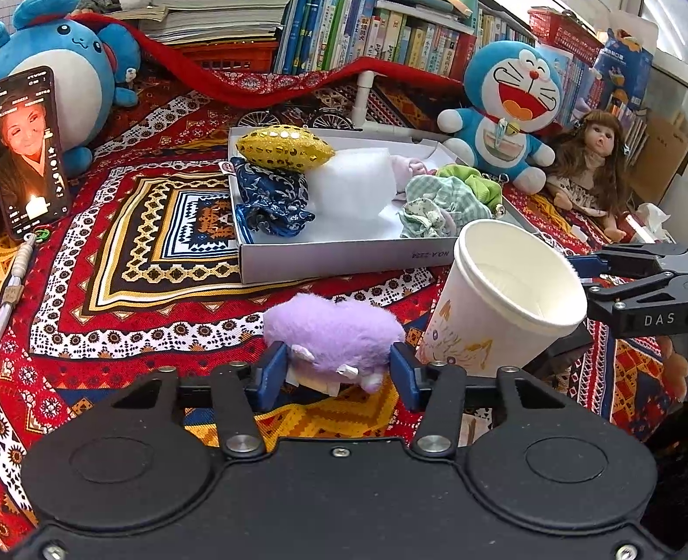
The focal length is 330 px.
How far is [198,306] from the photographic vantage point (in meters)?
0.199

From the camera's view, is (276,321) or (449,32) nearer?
(276,321)

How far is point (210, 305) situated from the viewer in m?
0.202

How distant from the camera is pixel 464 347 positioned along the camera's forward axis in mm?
150

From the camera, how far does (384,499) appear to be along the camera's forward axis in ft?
0.152

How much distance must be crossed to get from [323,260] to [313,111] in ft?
1.090

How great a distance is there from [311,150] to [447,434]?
0.245 meters

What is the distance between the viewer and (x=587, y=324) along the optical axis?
26.5 centimetres

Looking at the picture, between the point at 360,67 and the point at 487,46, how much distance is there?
0.206m

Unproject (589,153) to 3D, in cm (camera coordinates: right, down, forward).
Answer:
(47.7, -23.9, 46.1)

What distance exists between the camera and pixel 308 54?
412 millimetres

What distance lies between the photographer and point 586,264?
21.2cm

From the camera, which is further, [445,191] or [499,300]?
[445,191]

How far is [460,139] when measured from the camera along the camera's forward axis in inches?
18.17

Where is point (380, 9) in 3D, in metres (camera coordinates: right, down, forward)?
(0.064, -0.452, 0.405)

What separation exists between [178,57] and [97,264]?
0.978ft

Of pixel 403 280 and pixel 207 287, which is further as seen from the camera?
pixel 403 280

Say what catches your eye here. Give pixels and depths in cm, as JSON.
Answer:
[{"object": "gold sequin pouch", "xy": [284, 148], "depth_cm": 24.9}, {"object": "shallow white cardboard box", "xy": [343, 261], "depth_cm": 23.5}]
